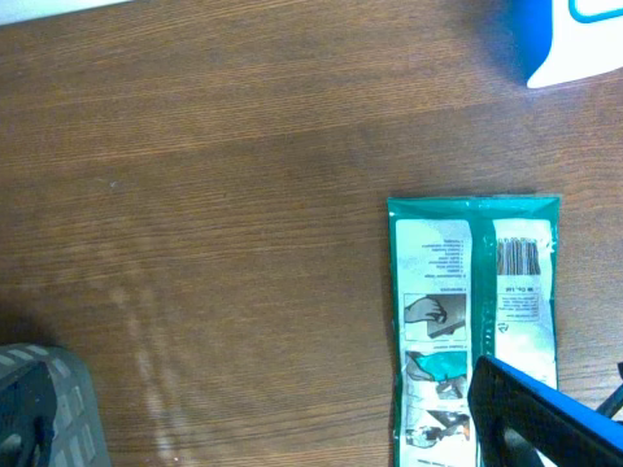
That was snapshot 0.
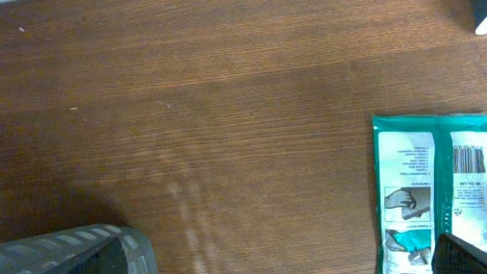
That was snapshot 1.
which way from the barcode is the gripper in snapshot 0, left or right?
left
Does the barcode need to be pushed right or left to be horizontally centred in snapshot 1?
left
